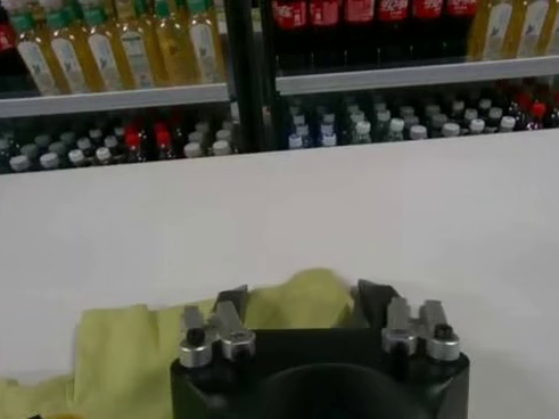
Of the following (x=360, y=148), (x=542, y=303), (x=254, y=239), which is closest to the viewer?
(x=542, y=303)

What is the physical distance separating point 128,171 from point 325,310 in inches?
9.93

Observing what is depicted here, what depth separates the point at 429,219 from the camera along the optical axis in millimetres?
282

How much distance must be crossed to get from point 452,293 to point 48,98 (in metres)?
0.921

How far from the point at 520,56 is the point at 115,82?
894 mm

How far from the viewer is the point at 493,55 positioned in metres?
0.806

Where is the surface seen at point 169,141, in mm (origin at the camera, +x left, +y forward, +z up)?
(264, 921, 162)

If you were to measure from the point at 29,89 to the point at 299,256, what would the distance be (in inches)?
35.13

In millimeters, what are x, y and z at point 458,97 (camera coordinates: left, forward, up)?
(-501, 1034, 314)

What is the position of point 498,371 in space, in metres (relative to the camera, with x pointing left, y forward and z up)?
(-0.109, 0.181, -0.081)

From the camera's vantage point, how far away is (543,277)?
0.741 ft

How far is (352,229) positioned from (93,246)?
19.5cm

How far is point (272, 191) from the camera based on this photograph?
329mm

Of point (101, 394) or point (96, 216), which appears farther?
point (96, 216)

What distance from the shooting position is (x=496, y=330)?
20.0 cm

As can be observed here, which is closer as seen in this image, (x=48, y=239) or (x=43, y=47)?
(x=48, y=239)

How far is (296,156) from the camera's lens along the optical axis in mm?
375

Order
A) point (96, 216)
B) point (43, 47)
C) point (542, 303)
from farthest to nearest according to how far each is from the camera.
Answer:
1. point (43, 47)
2. point (96, 216)
3. point (542, 303)

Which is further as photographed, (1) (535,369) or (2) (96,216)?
(2) (96,216)

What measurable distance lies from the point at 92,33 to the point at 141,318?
77.8cm

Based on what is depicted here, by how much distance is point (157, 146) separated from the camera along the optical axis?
956 mm

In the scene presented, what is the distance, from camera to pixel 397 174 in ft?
1.094

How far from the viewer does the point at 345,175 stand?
13.35 inches
